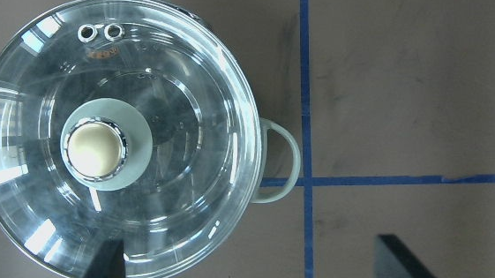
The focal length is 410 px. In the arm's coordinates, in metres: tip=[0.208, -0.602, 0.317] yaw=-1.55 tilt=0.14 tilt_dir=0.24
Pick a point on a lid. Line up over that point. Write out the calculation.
Lid: pixel (116, 124)
Going straight down, the gripper lands at: (237, 171)
Offset right in the picture ≈ -0.085 m
Offset up in the picture ≈ 0.044 m
Picture right, in the arm's axes = (cos(yaw), sin(yaw)) = (cos(-1.55), sin(-1.55)) = (0.021, -1.000)
Picture up, in the arm's axes = (-sin(yaw), cos(yaw)) = (1.000, 0.021)
Move = offset right · picture right + offset up · picture up = -0.085 · (0.021, -1.000) + 0.044 · (1.000, 0.021) = (0.042, 0.086) m
Target = tip + move = (0.208, -0.602) + (0.042, 0.086) = (0.250, -0.516) m
Distance to move = √(0.042² + 0.086²) = 0.096 m
Lined up to begin with (within 0.02 m)? 0.096 ≥ 0.02, so no
